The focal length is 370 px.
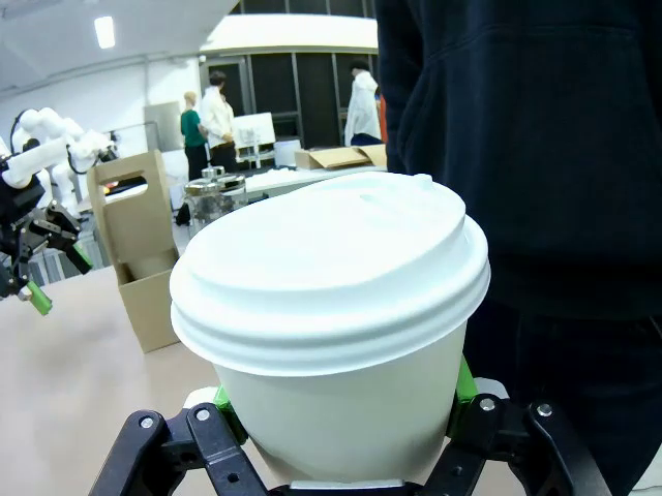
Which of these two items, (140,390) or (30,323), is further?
(30,323)

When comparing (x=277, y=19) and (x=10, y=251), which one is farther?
(x=277, y=19)

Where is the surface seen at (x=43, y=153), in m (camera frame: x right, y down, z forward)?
(-0.298, -0.108, 0.299)

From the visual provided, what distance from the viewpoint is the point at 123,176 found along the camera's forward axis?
1.367 ft

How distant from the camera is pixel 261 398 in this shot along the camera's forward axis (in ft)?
0.273

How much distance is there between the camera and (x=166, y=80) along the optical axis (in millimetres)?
5190

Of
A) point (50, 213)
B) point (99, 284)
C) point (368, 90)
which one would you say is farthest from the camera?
point (368, 90)

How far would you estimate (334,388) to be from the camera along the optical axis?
7.6 centimetres

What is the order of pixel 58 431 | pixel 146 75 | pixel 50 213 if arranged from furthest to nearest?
pixel 146 75 > pixel 50 213 > pixel 58 431

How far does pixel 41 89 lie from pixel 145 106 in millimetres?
1861

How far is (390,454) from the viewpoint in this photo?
92 millimetres

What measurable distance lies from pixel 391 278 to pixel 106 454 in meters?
0.325

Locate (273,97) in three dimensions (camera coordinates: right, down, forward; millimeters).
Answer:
(-993, -2761, 6056)

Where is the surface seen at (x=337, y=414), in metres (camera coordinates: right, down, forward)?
(0.001, 0.036, 0.080)

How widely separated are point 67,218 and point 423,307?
481 mm

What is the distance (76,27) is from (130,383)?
4278mm

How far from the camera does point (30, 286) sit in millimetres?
311

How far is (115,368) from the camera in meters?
0.379

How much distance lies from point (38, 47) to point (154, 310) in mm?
4579

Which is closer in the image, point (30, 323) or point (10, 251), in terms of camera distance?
point (10, 251)

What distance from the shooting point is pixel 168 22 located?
361.4cm

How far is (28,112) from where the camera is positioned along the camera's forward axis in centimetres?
141.3

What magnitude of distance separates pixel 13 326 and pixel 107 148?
1.679 meters
